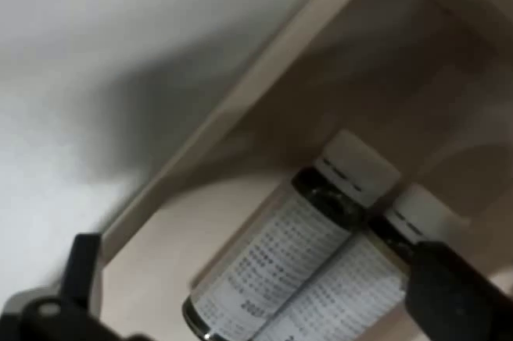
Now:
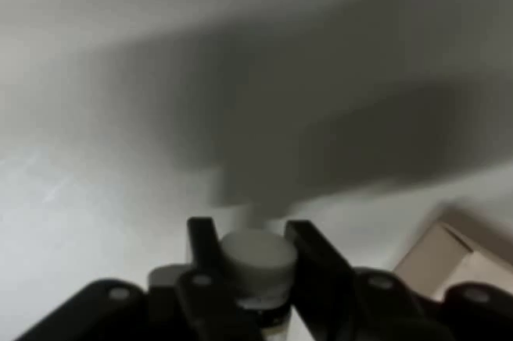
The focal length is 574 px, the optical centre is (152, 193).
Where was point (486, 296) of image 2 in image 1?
on the gripper
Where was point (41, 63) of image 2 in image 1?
out of view
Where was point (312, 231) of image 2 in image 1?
on the gripper
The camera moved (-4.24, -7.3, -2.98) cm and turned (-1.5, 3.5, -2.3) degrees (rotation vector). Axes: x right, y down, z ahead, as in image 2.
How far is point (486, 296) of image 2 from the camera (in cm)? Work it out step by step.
Match in image 1: it moves with the camera, so can't triangulate
Depth ≈ 12.0 cm
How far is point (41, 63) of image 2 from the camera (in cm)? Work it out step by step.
Match in image 1: out of view, so can't triangulate
Depth ≈ 18.6 cm
